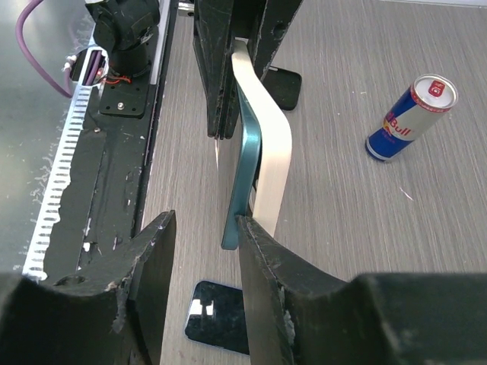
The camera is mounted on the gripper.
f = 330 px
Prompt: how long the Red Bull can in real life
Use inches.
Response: 5.4 inches.

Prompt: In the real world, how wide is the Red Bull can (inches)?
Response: 2.0 inches.

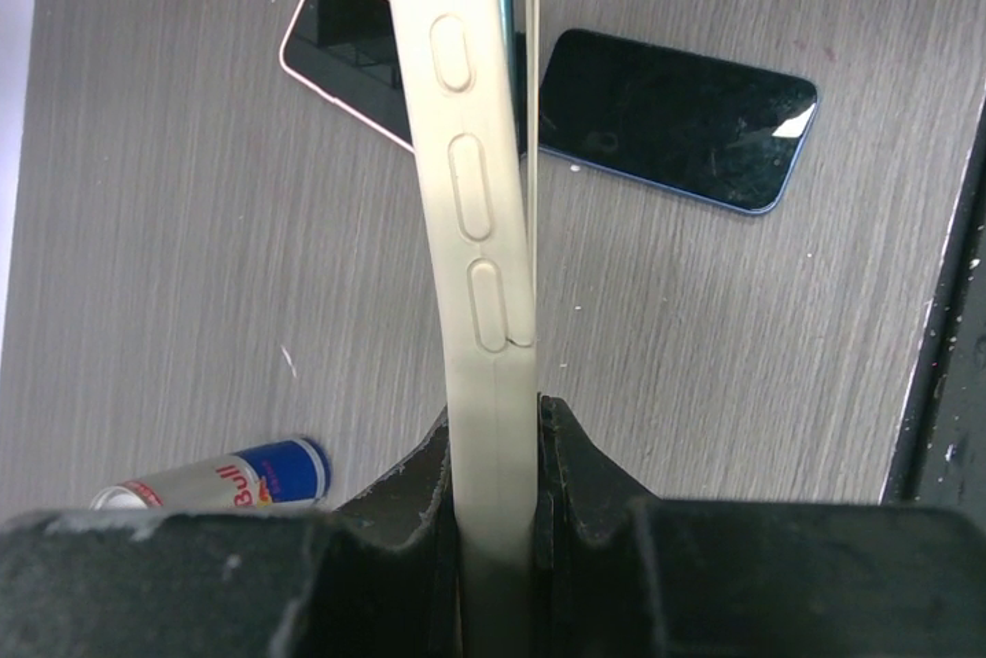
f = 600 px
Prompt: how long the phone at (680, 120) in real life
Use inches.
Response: 5.7 inches.

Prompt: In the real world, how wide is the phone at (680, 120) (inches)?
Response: 2.8 inches.

